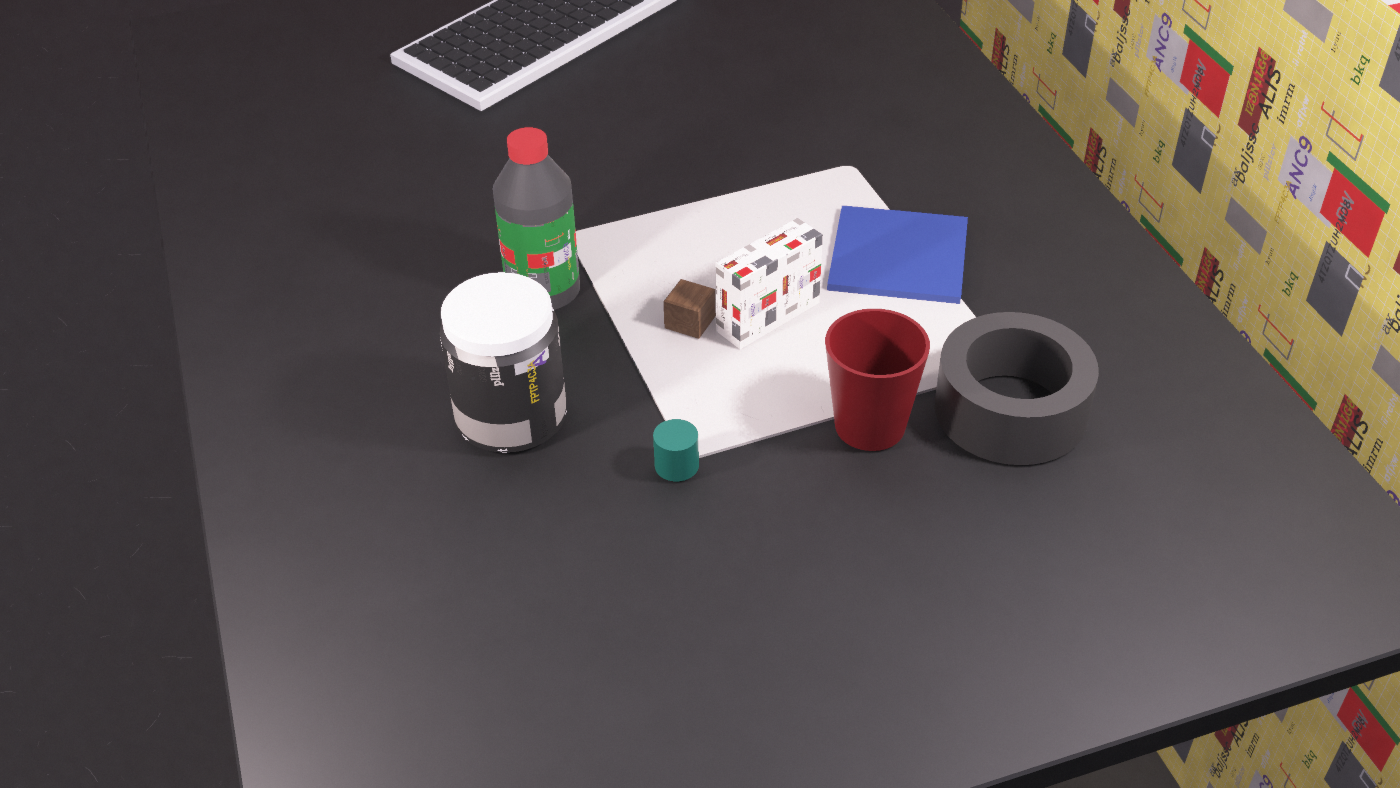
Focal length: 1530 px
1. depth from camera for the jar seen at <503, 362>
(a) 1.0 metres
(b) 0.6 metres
a
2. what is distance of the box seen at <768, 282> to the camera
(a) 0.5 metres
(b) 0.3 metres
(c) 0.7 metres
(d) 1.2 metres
d
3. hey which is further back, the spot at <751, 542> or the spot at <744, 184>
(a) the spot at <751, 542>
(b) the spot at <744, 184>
b
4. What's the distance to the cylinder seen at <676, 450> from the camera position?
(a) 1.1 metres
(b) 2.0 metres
a
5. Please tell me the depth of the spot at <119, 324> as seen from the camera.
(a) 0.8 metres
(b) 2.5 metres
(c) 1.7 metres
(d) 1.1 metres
b
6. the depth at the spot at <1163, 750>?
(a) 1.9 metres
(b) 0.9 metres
a
